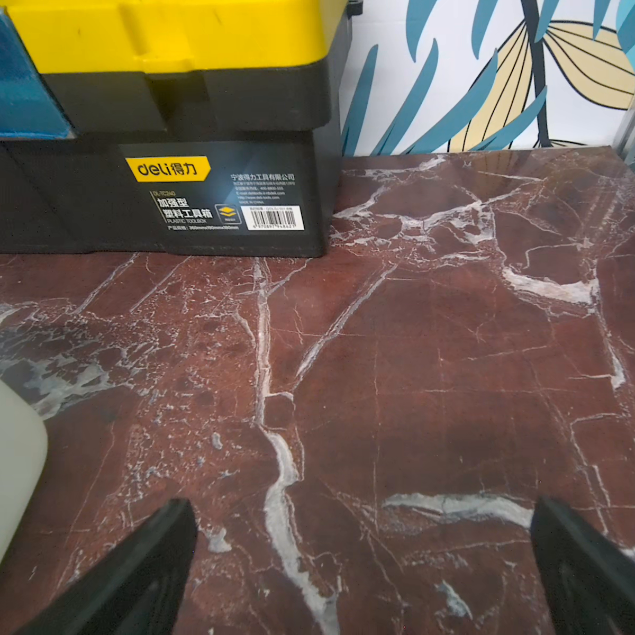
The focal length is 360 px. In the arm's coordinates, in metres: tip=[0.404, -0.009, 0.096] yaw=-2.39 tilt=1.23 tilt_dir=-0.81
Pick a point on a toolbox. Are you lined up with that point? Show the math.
Toolbox: pixel (68, 126)
Going straight down, the gripper lands at: (368, 580)
Gap right in the picture ≈ -0.167 m
Gap up in the picture ≈ 0.179 m
Picture right, in the arm's axes = (cos(yaw), sin(yaw)) = (cos(-2.39), sin(-2.39)) = (-0.731, -0.683)
Picture up, in the arm's axes = (-sin(yaw), cos(yaw)) = (0.683, -0.731)
Move = gap right × picture right + gap up × picture up = -0.167 × (-0.731, -0.683) + 0.179 × (0.683, -0.731) = (0.244, -0.017) m
Target = tip + move = (0.404, -0.009) + (0.244, -0.017) = (0.648, -0.026) m
Length of the move = √(0.244² + (-0.017)²) = 0.245 m
Lined up (within 0.02 m)? 0.245 ≥ 0.02, so no
